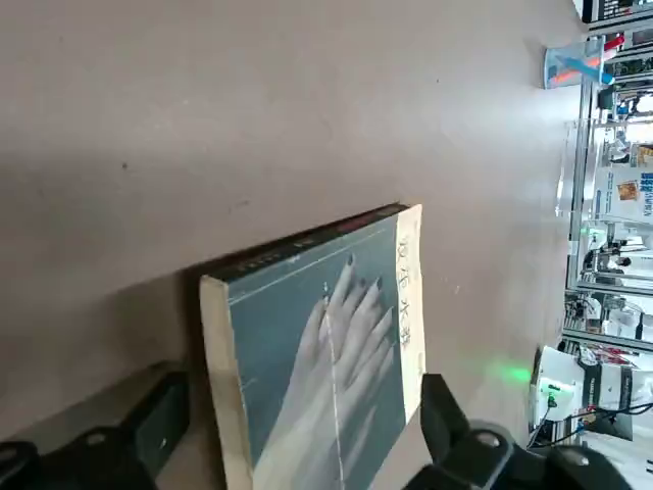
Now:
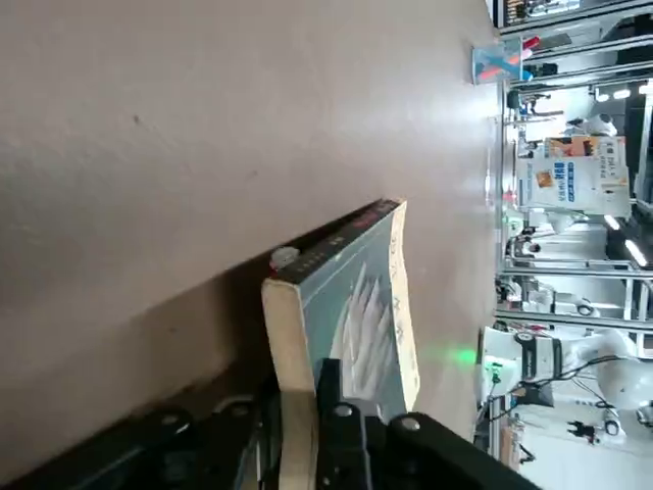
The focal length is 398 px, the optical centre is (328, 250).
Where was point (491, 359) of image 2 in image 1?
[546, 381]
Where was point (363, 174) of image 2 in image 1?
[384, 184]
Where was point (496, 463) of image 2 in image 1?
on the gripper
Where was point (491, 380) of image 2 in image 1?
[546, 403]
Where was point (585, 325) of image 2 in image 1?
out of view
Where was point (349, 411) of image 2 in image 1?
on the gripper
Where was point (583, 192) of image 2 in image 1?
out of view
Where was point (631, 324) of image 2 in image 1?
out of view
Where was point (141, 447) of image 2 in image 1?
on the gripper
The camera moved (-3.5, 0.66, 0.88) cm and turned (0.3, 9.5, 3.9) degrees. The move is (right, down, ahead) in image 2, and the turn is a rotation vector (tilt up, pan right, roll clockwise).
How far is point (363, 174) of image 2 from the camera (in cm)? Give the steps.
In image 1: (384, 184)
Lens distortion: small
Without the rotation = (384, 184) rotated by (-0.3, -9.5, -3.9) degrees = (313, 185)
Parallax in x = 313 - 363 = -50 px
Pixels from centre = 313 - 328 = -15 px
Depth = (focal length × move right - pixels from centre × move ahead) / parallax = (398 × (-3.5) - (-15) × 0.88) / (-50) = (-1393 - (-13.2)) / (-50) = -1379.8 / (-50) = 27.6 cm
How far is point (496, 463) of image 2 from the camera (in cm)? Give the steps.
In image 1: it moves with the camera, so can't triangulate
Depth ≈ 8.7 cm
